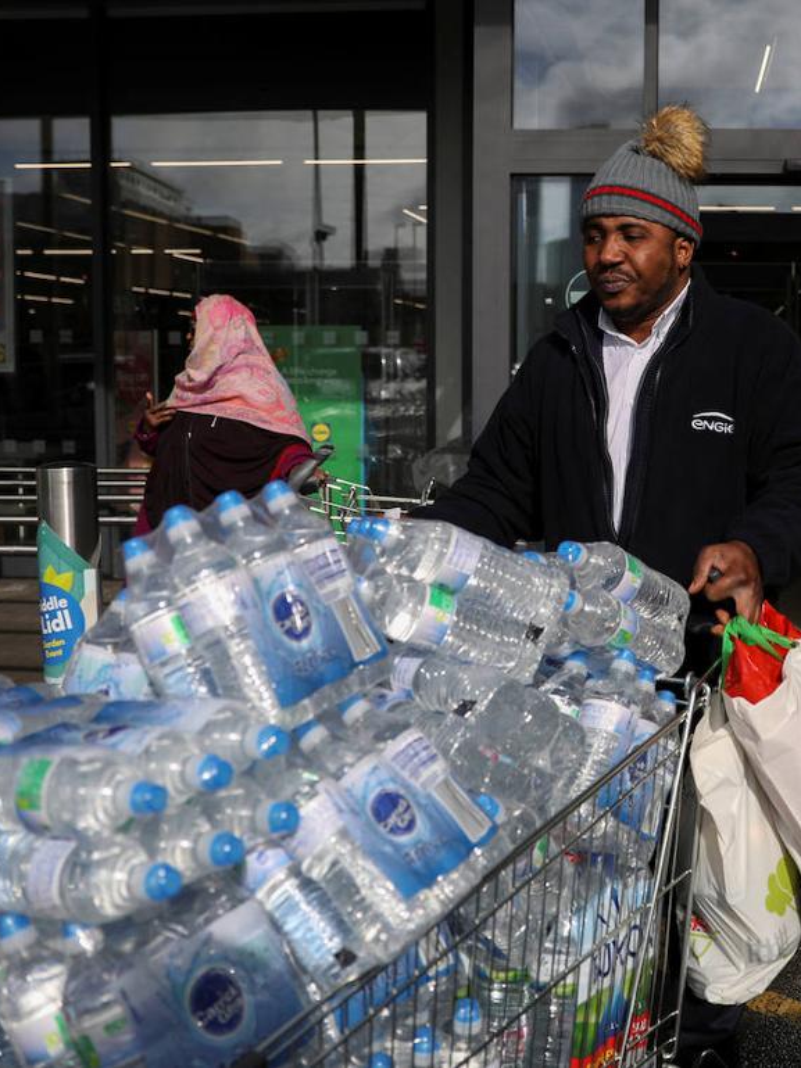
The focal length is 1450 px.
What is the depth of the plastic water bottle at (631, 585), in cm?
287.5
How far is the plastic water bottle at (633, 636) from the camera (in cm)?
280.3
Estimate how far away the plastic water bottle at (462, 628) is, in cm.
252.1
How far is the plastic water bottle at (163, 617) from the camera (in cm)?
216.6
